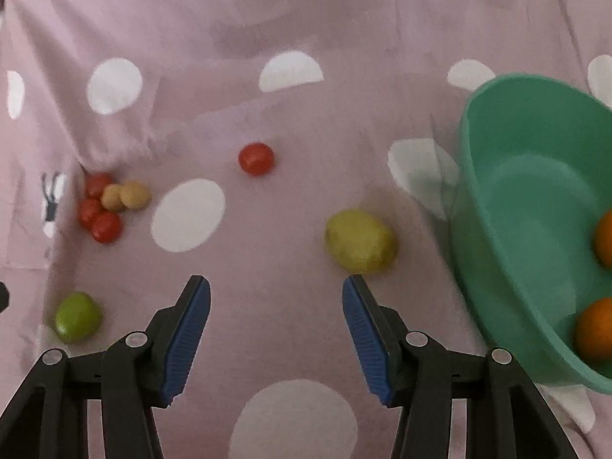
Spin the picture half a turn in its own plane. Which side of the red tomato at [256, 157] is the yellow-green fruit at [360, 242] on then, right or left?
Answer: left
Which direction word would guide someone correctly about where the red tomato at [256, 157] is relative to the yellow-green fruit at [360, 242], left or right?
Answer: left
